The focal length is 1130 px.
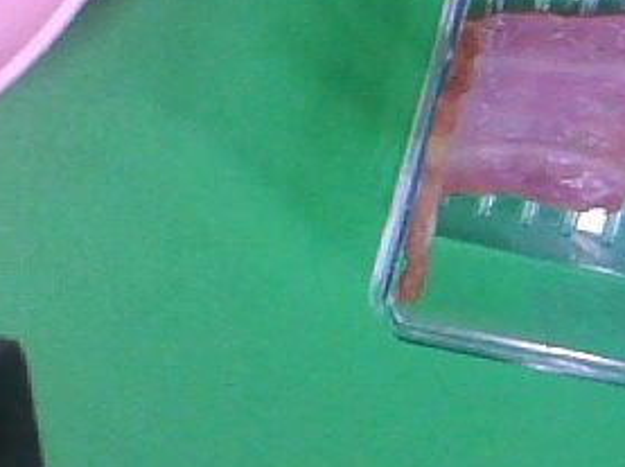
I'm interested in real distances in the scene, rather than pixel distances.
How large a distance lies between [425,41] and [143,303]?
9.4cm

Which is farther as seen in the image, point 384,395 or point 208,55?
point 384,395

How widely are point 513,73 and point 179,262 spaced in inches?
3.70

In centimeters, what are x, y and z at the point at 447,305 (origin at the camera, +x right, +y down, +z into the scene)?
(3.4, 1.8, 28.9)

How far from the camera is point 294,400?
11.69 inches

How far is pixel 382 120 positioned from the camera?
272mm

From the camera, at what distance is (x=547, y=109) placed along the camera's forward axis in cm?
25.9

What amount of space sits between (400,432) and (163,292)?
0.234ft

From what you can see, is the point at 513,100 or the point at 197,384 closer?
the point at 513,100

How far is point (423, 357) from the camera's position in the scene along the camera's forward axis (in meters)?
0.293

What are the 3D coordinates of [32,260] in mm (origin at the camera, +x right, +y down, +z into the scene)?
(-66, 6, 284)

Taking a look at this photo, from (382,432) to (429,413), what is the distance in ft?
0.043

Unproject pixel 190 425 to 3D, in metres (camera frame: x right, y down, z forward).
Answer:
(-0.030, 0.048, 0.299)

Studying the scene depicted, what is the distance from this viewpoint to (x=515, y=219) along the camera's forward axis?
0.278 meters

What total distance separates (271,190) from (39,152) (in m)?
0.055

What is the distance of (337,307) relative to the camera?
11.37 inches

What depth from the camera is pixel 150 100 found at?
27.1 cm

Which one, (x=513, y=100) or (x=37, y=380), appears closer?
(x=513, y=100)

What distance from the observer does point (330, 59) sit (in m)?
0.268

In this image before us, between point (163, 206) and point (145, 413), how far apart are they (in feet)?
0.179

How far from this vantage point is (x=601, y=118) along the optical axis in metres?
0.260
